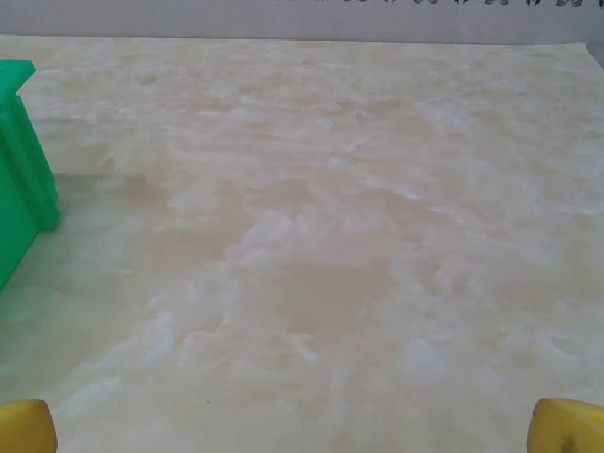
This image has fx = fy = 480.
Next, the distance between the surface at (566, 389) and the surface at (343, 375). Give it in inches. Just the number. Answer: 3.5
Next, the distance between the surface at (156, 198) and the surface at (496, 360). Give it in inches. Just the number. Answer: 7.7
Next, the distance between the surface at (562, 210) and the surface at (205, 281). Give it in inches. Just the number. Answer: 7.9
